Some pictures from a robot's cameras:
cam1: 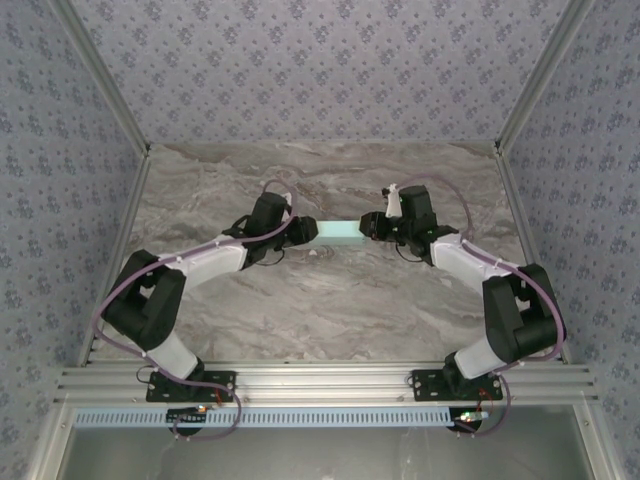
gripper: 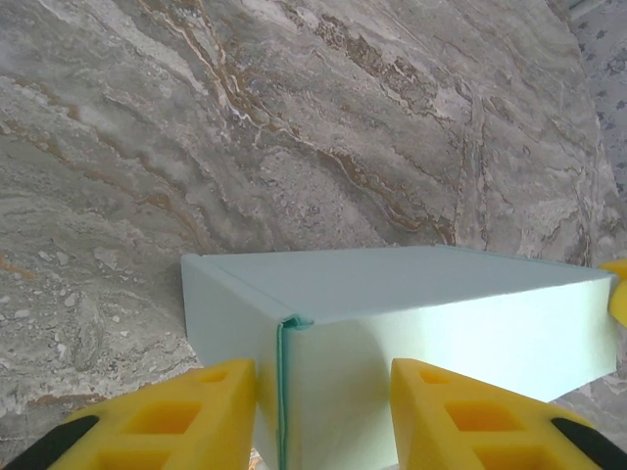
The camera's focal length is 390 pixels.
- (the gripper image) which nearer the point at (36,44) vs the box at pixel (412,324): box at pixel (412,324)
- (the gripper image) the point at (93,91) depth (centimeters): 17.1
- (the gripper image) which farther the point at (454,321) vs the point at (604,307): point at (604,307)
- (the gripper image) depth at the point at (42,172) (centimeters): 15.4
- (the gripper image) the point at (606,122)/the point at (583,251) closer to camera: point at (583,251)
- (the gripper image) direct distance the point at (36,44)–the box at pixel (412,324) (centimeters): 18.9
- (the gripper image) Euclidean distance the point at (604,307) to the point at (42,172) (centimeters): 23.1
